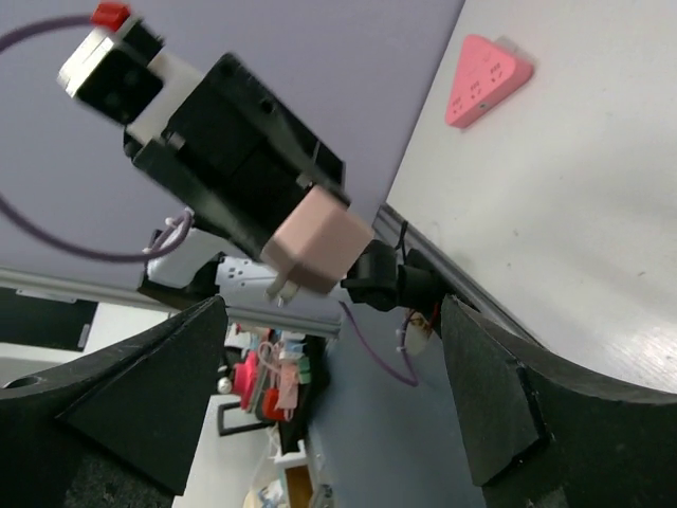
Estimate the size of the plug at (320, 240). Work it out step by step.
Real size: about 4.3 cm
Endpoints: (287, 280), (347, 209)
Apparent size = sqrt((347 - 287)^2 + (280 - 209)^2) = 93 px
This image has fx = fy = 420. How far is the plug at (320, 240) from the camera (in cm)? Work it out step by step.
Distance from the camera = focal length * real size / apparent size = 420 * 4.3 / 93 = 19.4 cm
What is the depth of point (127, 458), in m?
0.08
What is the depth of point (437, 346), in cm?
60.7
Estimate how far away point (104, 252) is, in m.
0.74
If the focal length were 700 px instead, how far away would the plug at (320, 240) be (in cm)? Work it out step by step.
Distance from the camera = focal length * real size / apparent size = 700 * 4.3 / 93 = 32.4 cm
